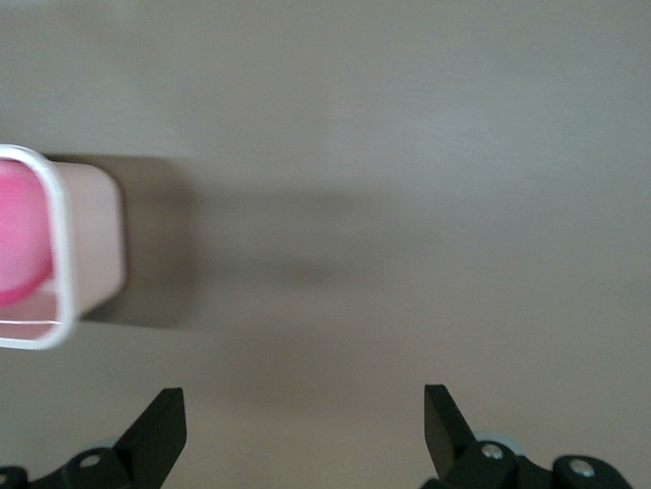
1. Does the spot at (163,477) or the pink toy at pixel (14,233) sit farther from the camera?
pink toy at pixel (14,233)
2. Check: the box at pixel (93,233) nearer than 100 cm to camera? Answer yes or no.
Yes.
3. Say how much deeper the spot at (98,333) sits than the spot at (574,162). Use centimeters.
16.2
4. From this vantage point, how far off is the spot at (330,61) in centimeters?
50.1
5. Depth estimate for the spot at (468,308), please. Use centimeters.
53.3
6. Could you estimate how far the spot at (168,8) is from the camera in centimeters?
52.0
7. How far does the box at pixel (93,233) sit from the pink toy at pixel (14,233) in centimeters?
8.9
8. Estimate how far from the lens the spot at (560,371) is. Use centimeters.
52.9
